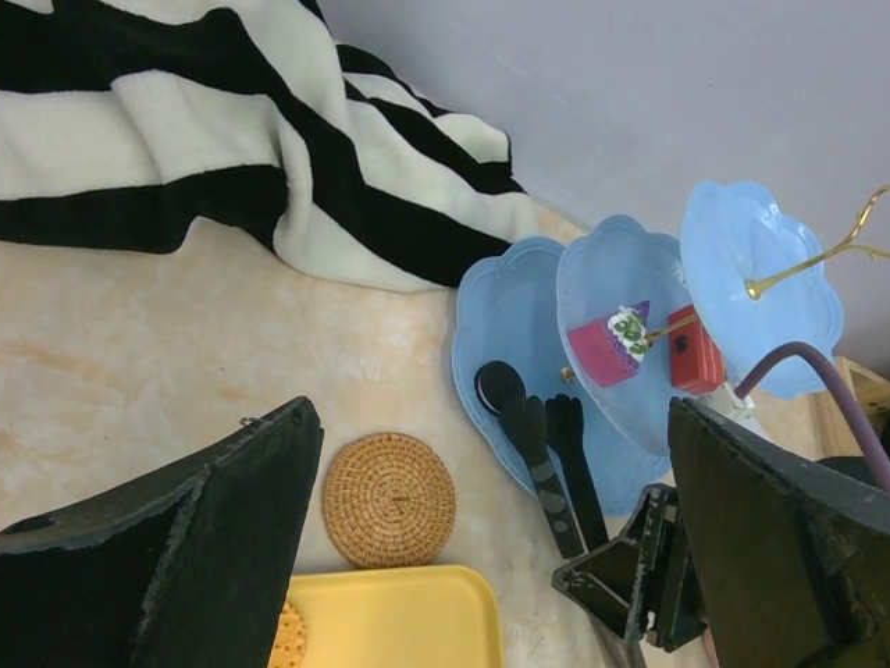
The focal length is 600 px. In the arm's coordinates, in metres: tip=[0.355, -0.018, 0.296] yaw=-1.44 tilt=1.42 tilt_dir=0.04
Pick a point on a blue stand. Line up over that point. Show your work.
Blue stand: pixel (495, 299)
Going straight down, the gripper lands at: (243, 566)
Offset right in the image: about 0.164 m
Offset up in the image: about 0.236 m
Image right, in the arm's axes = (cos(yaw), sin(yaw)) = (cos(-1.44), sin(-1.44)) = (0.130, -0.991)
Image up, in the arm's axes = (-sin(yaw), cos(yaw)) = (0.991, 0.130)
Move = offset right * image right + offset up * image up = 0.164 * (0.130, -0.991) + 0.236 * (0.991, 0.130) = (0.255, -0.132) m
Goal = tip + move = (0.355, -0.018) + (0.255, -0.132) = (0.610, -0.150) m
Length of the move = sqrt(0.255^2 + (-0.132)^2) = 0.287 m
Lined up before the move (within 0.02 m)? 0.287 >= 0.02, so no
